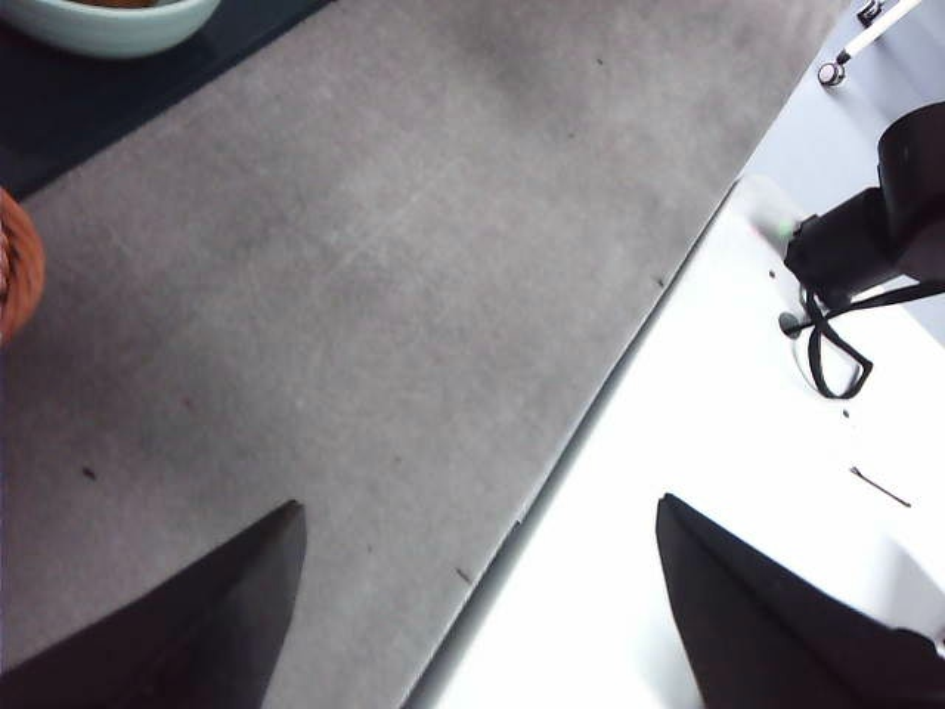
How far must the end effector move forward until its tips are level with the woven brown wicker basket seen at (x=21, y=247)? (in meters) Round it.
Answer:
0.10 m
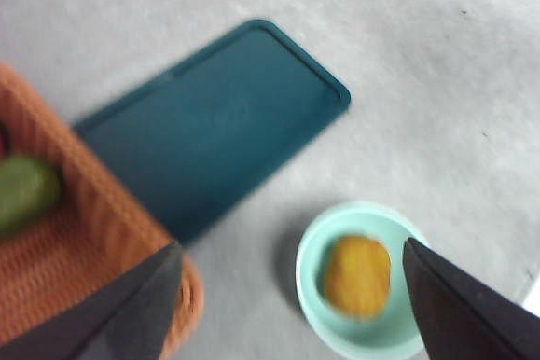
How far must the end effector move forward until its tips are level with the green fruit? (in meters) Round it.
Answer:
0.18 m
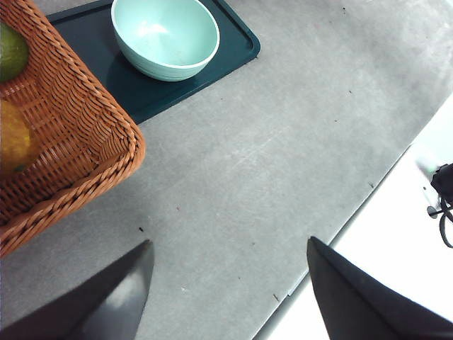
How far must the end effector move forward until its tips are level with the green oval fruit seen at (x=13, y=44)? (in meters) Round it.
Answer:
0.20 m
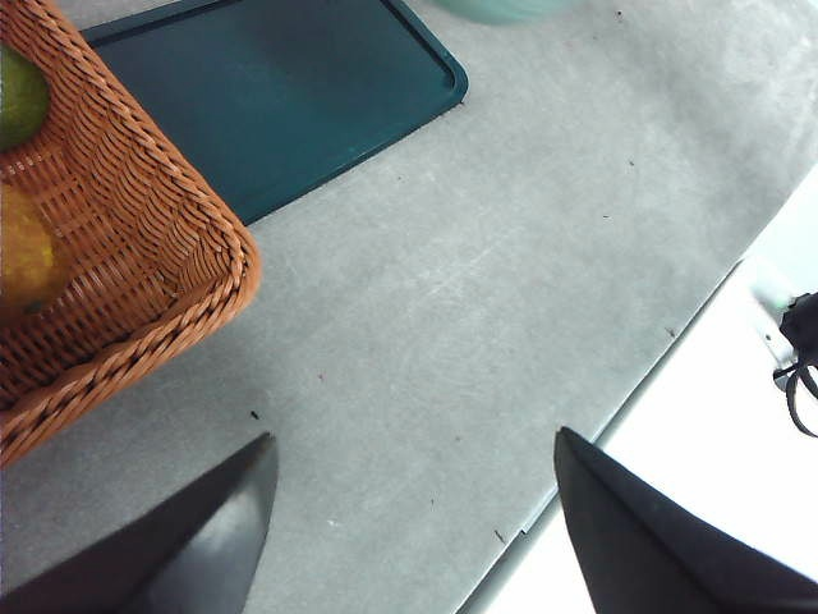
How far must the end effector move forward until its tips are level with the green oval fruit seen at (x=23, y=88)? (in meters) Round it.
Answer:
0.20 m
